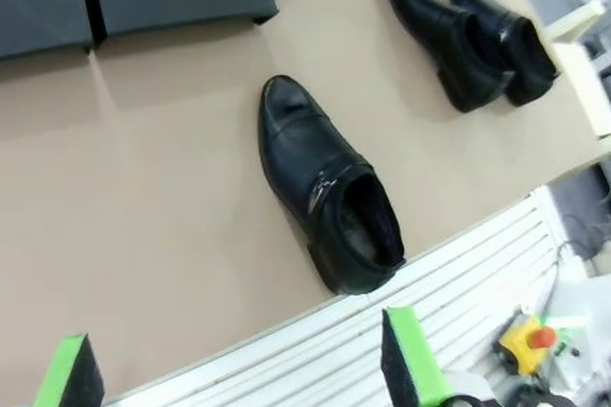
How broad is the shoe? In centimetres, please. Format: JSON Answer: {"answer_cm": 10.5}
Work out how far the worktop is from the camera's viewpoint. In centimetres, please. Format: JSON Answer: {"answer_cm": 51.1}
